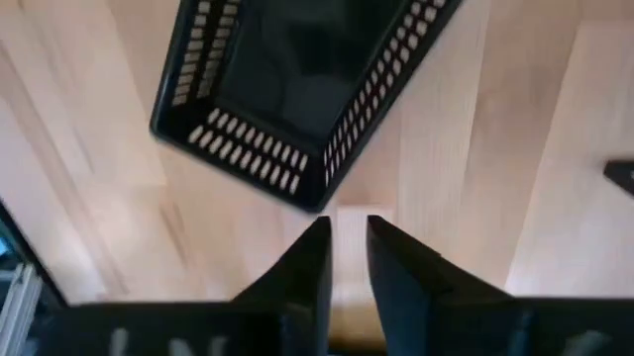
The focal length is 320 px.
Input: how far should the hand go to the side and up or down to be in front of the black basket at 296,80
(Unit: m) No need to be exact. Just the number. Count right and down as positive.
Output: (-0.03, -0.04)
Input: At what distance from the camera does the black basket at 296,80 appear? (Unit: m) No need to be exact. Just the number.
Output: 0.21
